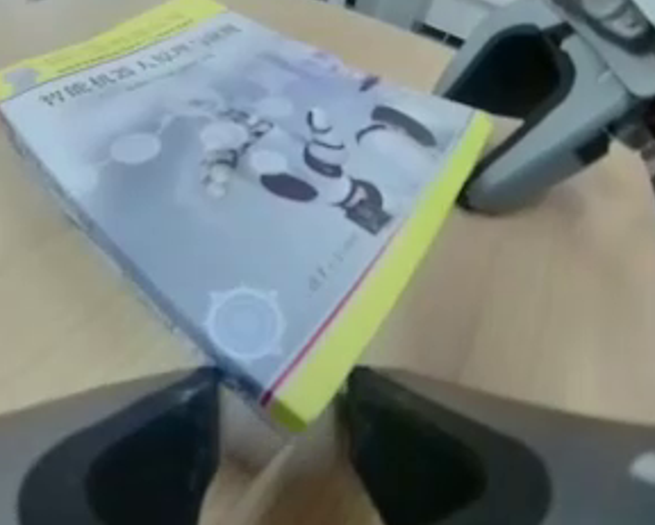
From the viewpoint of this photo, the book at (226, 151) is 5.3 inches away.
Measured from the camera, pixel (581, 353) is 5.3 inches away.
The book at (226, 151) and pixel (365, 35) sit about 10.8 inches from each other.
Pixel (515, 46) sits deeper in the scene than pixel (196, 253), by 2.4 inches.
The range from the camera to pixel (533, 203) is 7.2 inches.
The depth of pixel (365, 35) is 12.3 inches.
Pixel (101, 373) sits 3.5 inches from the camera.
